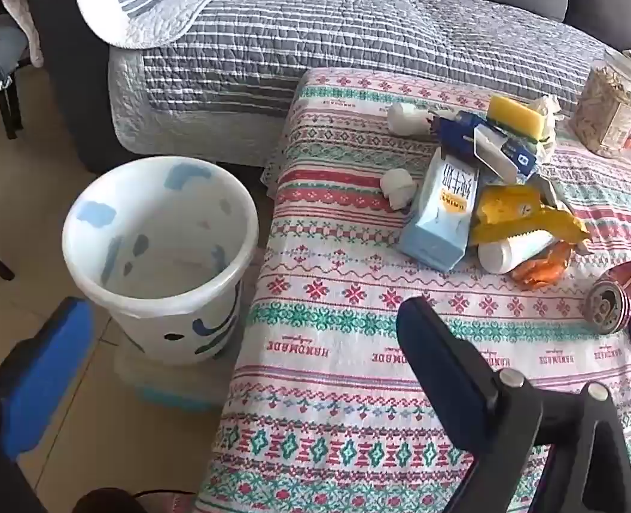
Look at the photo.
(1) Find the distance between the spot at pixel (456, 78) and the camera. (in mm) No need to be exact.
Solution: roughly 486 mm
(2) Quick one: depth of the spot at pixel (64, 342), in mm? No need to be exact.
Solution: roughly 77 mm
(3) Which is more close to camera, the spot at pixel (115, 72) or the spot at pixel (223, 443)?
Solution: the spot at pixel (223, 443)
